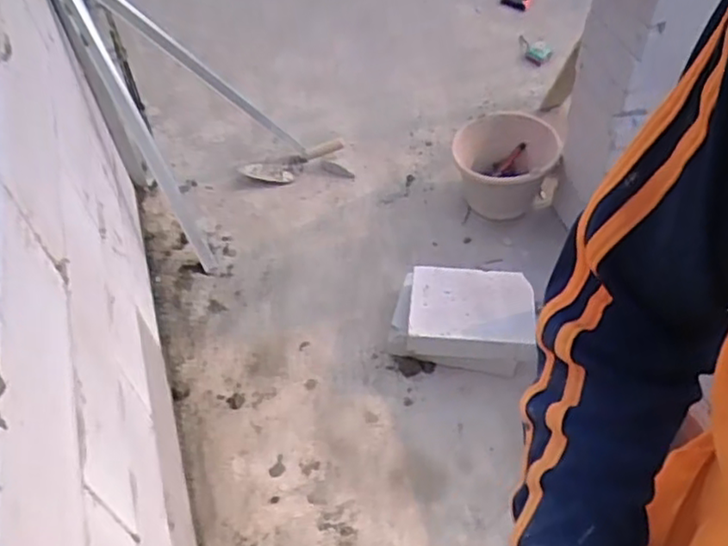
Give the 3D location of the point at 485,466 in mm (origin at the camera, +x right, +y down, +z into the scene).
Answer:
(267, 425, 1484)

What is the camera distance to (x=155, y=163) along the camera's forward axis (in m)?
2.001

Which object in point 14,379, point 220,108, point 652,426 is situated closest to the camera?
point 652,426

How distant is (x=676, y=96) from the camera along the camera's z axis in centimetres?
29.5

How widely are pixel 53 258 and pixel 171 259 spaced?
1005mm

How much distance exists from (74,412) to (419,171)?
61.87 inches

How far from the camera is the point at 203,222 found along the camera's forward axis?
2059 mm

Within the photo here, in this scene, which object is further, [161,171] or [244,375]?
[161,171]

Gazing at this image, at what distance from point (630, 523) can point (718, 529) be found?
0.094 meters

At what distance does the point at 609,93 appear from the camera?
1.454 meters

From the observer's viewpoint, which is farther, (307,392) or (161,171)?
(161,171)

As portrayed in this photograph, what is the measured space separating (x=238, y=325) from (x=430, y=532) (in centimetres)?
73.7

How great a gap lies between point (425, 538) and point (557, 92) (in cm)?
155.4

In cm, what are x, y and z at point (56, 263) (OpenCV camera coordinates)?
(-43.5, -1.3, 99.0)

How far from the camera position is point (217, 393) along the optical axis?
1.670 metres

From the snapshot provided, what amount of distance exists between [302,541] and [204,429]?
354 mm

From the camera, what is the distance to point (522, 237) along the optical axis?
194.2cm

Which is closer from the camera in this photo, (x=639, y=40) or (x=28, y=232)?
(x=28, y=232)

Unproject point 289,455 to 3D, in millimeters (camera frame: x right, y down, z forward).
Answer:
(-167, 410, 1544)

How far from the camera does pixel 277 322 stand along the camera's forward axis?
183.8 cm

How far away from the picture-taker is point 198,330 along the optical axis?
1805 millimetres

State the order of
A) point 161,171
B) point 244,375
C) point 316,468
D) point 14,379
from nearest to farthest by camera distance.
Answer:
point 14,379
point 316,468
point 244,375
point 161,171

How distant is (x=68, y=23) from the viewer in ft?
5.405
